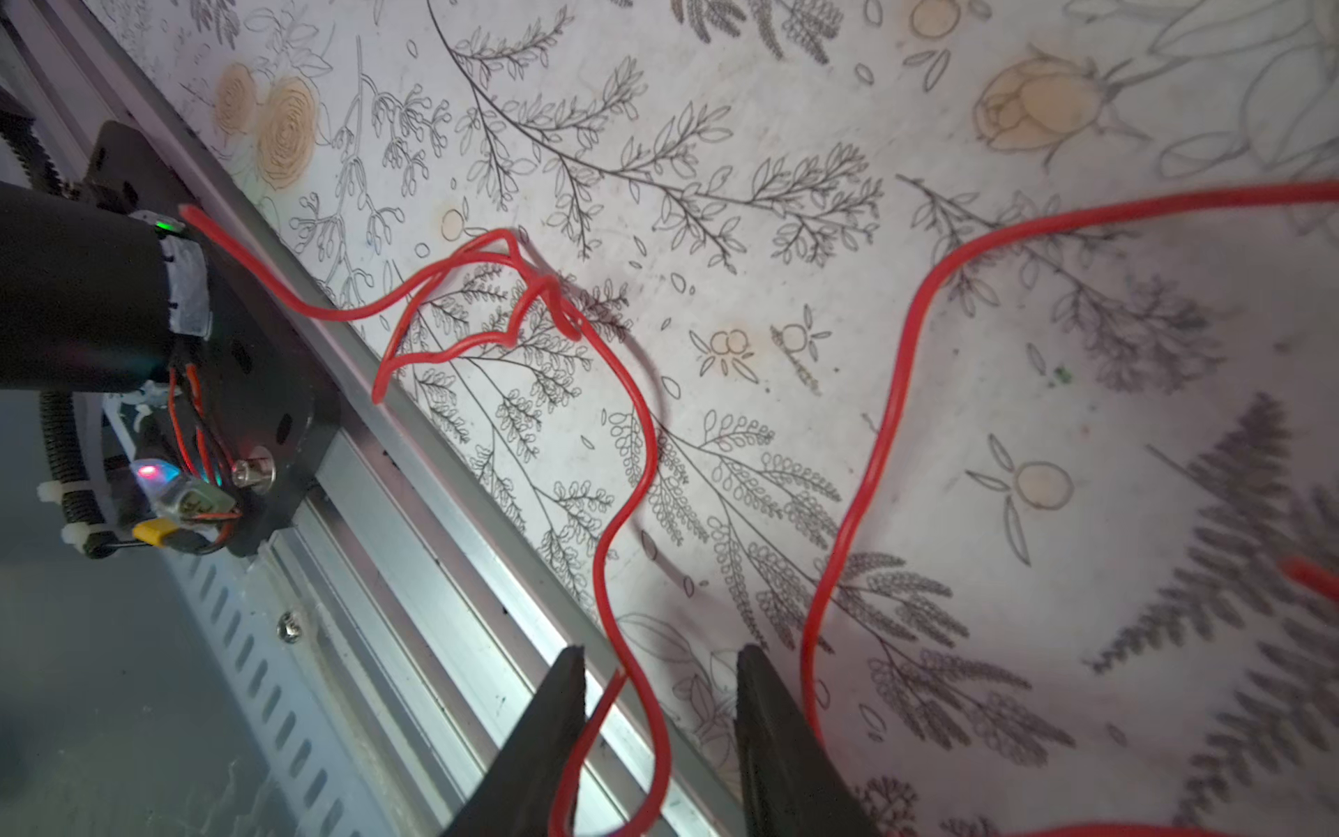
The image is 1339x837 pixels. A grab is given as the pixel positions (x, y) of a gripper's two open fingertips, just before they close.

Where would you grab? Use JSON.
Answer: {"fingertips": [[969, 179], [1025, 310]]}

